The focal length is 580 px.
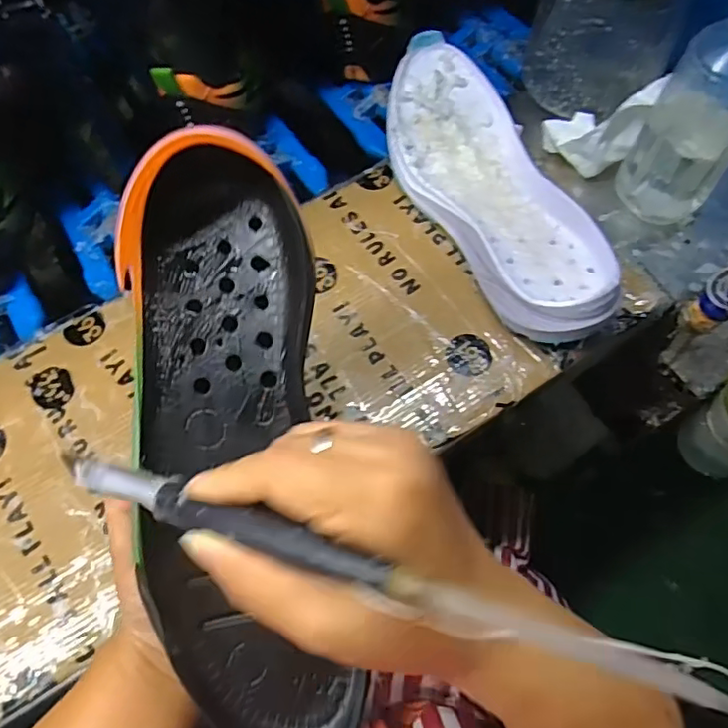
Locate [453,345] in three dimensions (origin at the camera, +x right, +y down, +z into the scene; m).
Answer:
(0.066, -0.014, 0.430)

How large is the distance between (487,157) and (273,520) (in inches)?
14.99

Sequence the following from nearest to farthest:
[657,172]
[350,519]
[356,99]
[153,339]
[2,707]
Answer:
[350,519], [153,339], [2,707], [657,172], [356,99]

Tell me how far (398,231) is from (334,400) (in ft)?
0.501

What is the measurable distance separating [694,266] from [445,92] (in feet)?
0.803

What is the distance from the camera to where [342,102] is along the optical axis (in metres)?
0.598

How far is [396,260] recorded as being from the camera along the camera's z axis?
18.20 inches

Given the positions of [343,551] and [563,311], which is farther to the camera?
[563,311]

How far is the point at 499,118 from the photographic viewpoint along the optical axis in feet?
1.583

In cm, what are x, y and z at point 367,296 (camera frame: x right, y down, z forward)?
(0.3, -5.2, 44.9)

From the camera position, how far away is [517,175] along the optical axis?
467 mm

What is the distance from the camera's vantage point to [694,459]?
55.7cm

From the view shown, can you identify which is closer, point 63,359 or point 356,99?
point 63,359

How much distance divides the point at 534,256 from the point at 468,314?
2.53 inches

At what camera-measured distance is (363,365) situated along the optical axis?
1.403 ft

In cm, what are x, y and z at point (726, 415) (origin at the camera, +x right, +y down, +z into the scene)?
(29.6, 4.2, 47.7)

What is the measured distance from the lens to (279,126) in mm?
600

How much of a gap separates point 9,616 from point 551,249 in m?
0.442

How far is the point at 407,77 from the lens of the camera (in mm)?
484

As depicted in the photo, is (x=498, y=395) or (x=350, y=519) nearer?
(x=350, y=519)

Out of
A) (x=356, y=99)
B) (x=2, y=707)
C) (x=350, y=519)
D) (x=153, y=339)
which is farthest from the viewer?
(x=356, y=99)

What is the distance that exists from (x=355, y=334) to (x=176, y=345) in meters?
0.177

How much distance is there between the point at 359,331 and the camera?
17.26 inches
